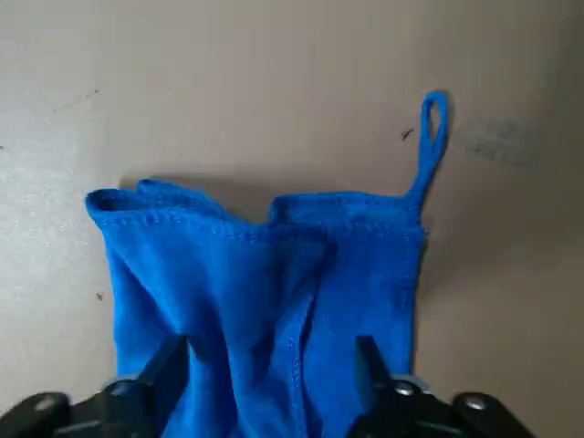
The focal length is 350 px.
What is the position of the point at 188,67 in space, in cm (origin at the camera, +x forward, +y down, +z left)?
(14.4, -6.3, 4.3)

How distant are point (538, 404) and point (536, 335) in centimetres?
4.6

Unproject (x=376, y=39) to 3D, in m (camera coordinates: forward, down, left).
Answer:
(0.143, -0.074, -0.034)

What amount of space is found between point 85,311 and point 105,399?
9.2 centimetres

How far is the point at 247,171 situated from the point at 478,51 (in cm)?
10.9

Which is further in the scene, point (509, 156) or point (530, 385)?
point (530, 385)

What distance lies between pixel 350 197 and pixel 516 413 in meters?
0.162

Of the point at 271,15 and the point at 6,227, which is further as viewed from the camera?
the point at 6,227

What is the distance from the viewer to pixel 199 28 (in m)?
0.140

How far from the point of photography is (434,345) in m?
0.184

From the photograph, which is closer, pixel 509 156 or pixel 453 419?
pixel 453 419

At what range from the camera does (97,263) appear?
16.7cm

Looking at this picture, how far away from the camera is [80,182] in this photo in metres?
0.156

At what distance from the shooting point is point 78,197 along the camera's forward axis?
0.158 meters

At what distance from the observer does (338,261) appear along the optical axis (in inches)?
6.25

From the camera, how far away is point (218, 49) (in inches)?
5.60

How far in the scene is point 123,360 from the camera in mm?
169
